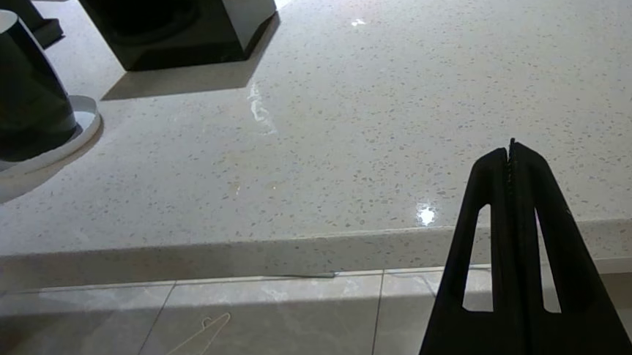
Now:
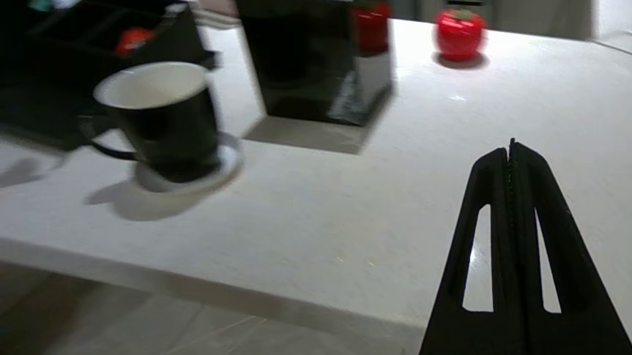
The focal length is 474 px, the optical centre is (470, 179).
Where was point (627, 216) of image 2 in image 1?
[556, 81]
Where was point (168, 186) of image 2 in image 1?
[5, 166]
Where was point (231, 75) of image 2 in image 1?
[79, 42]
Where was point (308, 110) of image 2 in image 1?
[177, 58]
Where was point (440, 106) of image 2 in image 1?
[333, 23]
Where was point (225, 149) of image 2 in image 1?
[81, 114]
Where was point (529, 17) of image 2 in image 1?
out of view
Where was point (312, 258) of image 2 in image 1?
[203, 198]
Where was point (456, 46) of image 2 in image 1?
out of view
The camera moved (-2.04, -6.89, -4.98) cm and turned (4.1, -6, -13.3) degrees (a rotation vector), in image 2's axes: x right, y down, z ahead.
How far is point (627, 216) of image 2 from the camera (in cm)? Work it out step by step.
Same point in image 1: (556, 81)
Lens distortion: small
Corrected for the turn = (556, 81) rotated by (-4.1, 6, 13.3) degrees = (624, 142)
Disparity in y = 142 - 216 = -74 px
Pixels from centre = 142 - 179 = -37 px
Depth = (focal length * move down - pixels from centre * move ahead) / disparity = (474 * (-6.89) - (-37) * (-4.98)) / (-74) = (-3265.86 - 184.26) / (-74) = -3450.12 / (-74) = 46.6 cm
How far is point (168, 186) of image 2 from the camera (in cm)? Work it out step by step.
Same point in image 1: (5, 166)
Lens distortion: small
Corrected for the turn = (5, 166) rotated by (-4.1, 6, 13.3) degrees = (106, 108)
Disparity in y = 108 - 186 = -78 px
Pixels from centre = 108 - 179 = -71 px
Depth = (focal length * move down - pixels from centre * move ahead) / disparity = (474 * (-6.89) - (-71) * (-4.98)) / (-78) = (-3265.86 - 353.58) / (-78) = -3619.44 / (-78) = 46.4 cm
